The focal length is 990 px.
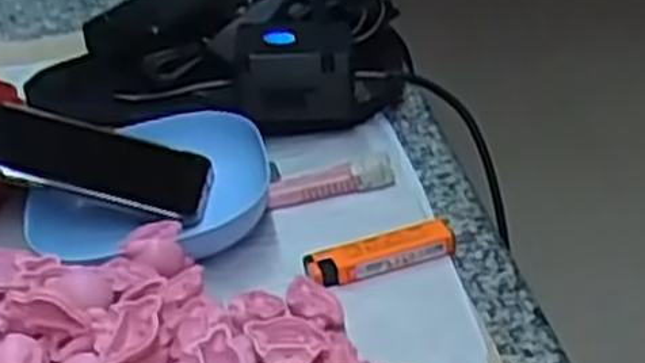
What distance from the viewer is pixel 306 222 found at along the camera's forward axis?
0.580m

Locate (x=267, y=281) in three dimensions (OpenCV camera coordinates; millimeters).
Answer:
(-30, 54, 539)

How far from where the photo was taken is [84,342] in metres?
0.437

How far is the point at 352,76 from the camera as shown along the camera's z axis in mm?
650

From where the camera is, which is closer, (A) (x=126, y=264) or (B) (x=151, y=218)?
(A) (x=126, y=264)

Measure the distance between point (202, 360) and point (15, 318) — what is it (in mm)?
87

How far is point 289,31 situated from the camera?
0.673 m

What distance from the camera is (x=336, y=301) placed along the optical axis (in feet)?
1.650

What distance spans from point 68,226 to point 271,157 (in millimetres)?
136

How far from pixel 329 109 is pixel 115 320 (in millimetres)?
259

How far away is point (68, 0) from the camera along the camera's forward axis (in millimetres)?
989

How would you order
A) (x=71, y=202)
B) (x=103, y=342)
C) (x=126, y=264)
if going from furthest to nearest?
(x=71, y=202) > (x=126, y=264) > (x=103, y=342)

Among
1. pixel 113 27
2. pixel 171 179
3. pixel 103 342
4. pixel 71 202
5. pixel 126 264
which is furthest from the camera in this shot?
pixel 113 27

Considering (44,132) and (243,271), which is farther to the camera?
(44,132)

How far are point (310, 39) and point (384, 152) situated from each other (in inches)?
4.05

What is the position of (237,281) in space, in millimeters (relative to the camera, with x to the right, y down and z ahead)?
(-46, 54, 535)

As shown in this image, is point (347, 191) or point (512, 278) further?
point (347, 191)

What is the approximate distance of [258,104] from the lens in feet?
2.109

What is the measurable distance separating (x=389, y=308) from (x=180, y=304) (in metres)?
0.110

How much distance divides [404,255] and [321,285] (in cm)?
5.2

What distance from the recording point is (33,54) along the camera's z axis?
2.836ft

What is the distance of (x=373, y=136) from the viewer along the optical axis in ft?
2.134

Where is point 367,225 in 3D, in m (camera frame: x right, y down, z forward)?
(0.027, 0.026, 0.586)
